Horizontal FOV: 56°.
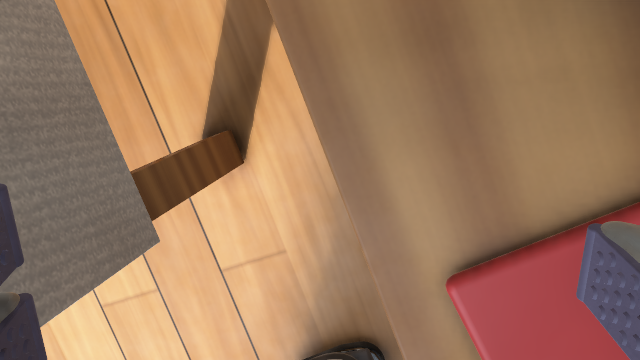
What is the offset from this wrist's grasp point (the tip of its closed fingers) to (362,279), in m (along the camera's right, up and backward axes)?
(0.073, -0.145, -0.856)

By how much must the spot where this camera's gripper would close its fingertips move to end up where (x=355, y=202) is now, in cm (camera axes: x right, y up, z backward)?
(1.4, 1.2, -6.6)

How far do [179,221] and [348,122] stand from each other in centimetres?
88.9

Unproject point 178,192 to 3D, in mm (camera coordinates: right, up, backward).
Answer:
(-181, -16, -764)

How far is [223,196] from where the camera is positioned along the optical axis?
100.8 cm

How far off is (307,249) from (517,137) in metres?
0.830

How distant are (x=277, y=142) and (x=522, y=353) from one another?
0.793m

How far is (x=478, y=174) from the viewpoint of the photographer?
0.610ft

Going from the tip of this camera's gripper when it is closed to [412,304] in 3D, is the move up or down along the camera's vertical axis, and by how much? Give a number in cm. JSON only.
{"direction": "down", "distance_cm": 2.3}

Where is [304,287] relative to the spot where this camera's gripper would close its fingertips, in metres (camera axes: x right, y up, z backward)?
(-0.024, -0.163, -0.884)

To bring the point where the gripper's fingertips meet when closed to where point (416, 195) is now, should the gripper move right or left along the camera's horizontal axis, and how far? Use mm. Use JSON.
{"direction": "right", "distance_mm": 34}

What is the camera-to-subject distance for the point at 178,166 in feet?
2.572

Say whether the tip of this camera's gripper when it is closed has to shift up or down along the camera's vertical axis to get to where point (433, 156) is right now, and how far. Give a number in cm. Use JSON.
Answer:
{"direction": "up", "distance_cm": 2.7}

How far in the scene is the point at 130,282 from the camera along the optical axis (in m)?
1.093

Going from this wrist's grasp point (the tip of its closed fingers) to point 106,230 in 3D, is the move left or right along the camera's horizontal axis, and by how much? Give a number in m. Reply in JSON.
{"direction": "left", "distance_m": 0.205}

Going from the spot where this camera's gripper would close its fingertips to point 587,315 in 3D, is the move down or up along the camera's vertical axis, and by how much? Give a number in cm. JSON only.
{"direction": "down", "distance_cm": 2.2}

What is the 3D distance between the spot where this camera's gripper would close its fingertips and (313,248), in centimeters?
86.8

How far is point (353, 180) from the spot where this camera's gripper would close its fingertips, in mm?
68

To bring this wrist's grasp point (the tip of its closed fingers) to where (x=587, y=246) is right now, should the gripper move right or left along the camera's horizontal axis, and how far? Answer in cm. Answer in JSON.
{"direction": "right", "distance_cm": 6.0}

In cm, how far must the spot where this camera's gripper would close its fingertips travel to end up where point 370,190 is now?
6.8
